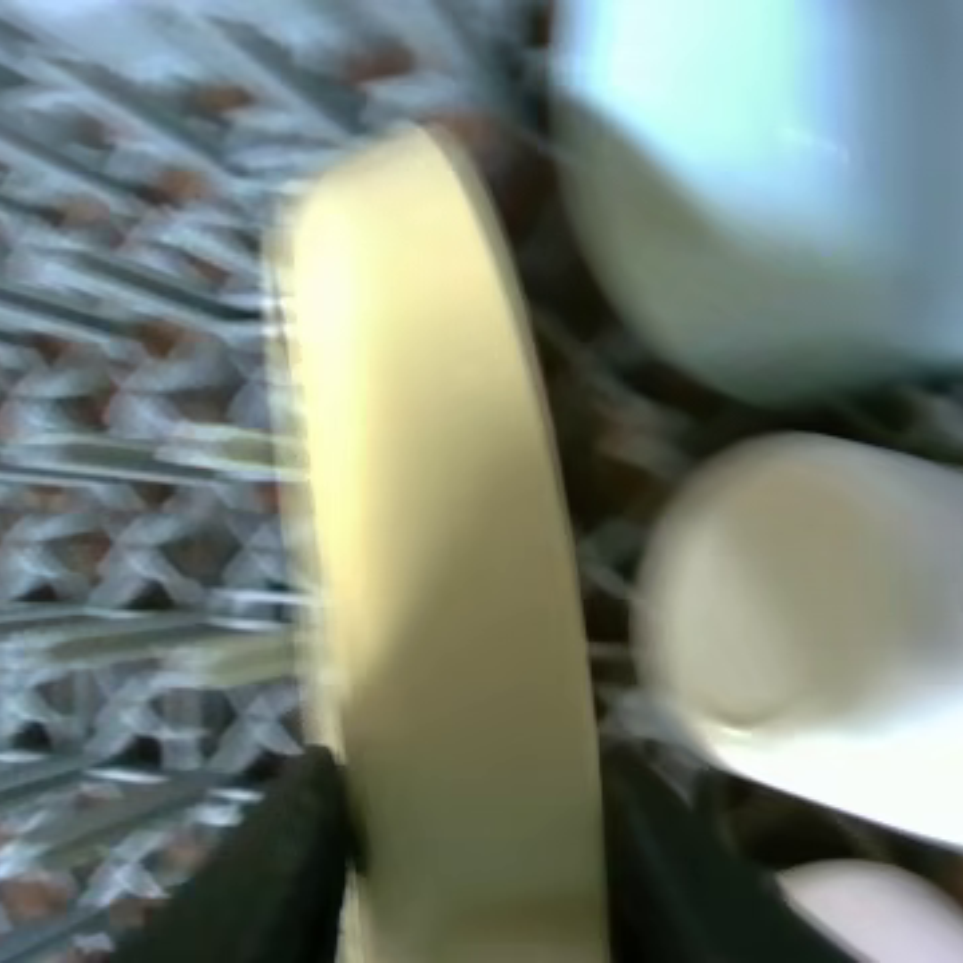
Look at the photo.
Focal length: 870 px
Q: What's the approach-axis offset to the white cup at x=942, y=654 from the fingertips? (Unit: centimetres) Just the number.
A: 3.1
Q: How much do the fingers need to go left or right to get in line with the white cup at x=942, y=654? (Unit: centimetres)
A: right 7.1
